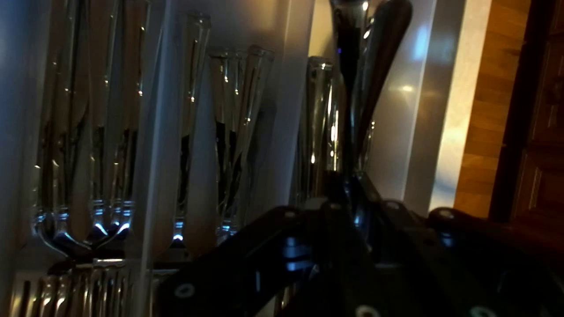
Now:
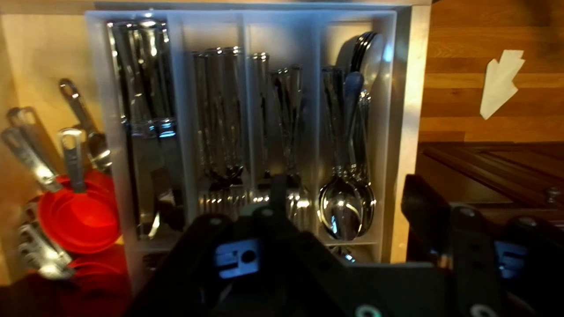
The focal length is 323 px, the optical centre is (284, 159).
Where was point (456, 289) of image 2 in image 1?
on the gripper
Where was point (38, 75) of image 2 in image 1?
out of view
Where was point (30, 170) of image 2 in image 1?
out of view
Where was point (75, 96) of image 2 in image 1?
out of view
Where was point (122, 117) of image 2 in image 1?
out of view
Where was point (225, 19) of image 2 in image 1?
out of view
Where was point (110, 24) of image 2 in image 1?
out of view
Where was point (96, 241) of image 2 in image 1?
out of view
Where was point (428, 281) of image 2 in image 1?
on the gripper
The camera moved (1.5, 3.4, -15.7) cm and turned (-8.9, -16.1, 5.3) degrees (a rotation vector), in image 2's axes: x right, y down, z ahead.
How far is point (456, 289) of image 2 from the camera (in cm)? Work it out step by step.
In image 1: it moves with the camera, so can't triangulate
Depth by eye ≈ 7.6 cm
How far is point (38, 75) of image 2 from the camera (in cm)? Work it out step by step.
In image 1: out of view, so can't triangulate
Depth by eye ≈ 34.2 cm
